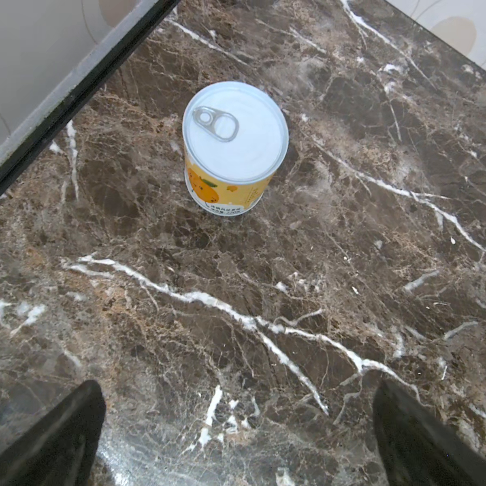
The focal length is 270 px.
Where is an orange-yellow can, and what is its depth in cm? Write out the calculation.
Pixel: (236, 132)
Edge pixels: (185, 150), (287, 146)
Span in pixels = √((287 - 185)² + (150 - 146)²) = 102 px
True span ≈ 7.2 cm
Depth = focal length · true span / span in pixels = 270 · 7.2 / 102 = 19.1 cm
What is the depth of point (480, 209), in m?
0.29
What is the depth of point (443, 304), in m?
0.26
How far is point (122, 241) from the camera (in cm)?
22.3
